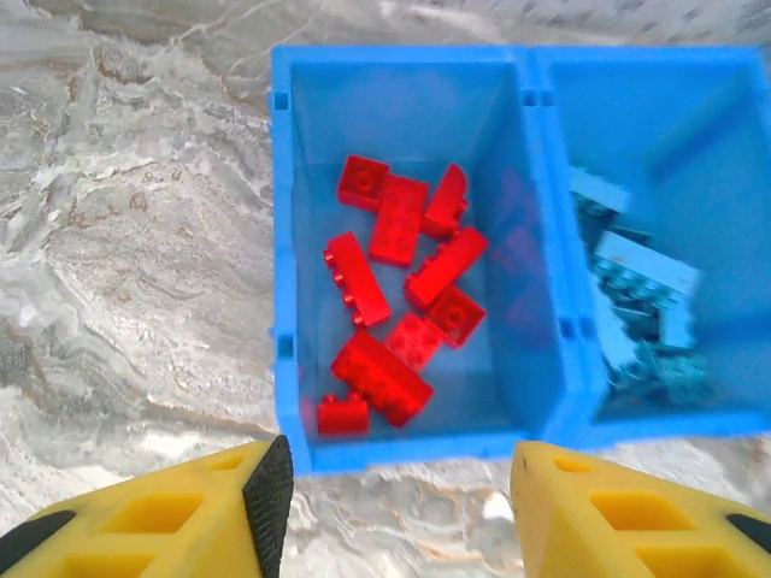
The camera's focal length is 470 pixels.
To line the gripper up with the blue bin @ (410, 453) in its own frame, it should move 0.8 cm right and 13.1 cm down.
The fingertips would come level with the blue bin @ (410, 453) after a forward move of 13.6 cm.
